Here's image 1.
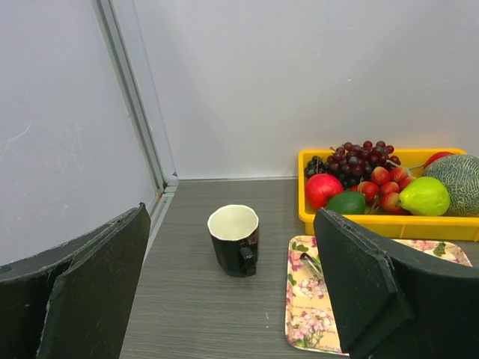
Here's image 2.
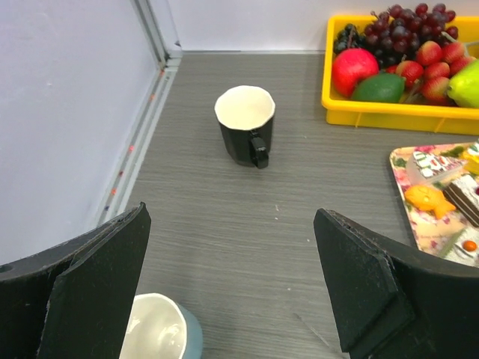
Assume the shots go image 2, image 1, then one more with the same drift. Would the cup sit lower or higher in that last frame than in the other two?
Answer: lower
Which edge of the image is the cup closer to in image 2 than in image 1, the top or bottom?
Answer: top
